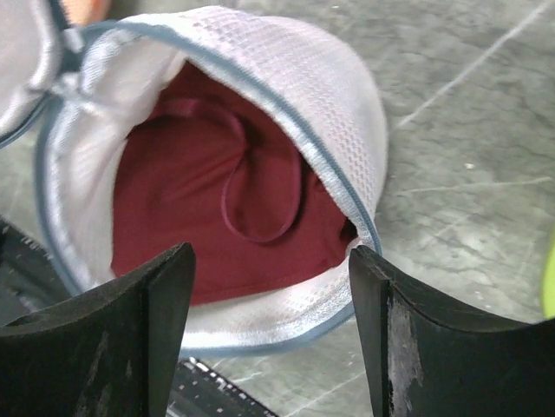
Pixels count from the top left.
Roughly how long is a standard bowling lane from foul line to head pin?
About 18 metres (60 feet)
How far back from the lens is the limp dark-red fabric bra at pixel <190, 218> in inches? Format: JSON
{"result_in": 8.5}
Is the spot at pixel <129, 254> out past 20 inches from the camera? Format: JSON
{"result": false}
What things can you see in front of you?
White mesh bag, dark-red fabric item, speckled grey surface, black gripper fingers
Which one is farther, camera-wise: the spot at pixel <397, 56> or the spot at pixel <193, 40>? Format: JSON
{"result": "spot at pixel <397, 56>"}
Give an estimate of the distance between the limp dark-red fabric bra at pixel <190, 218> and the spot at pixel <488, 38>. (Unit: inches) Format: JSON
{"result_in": 8.3}
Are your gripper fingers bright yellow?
No, the gripper fingers are black.
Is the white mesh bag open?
Yes, the white mesh bag is open.
